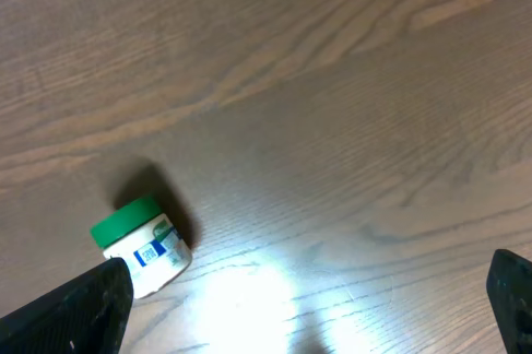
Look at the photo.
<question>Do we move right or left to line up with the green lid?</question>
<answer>Left.</answer>
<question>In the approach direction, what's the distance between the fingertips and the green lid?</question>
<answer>Approx. 20.1 cm.</answer>
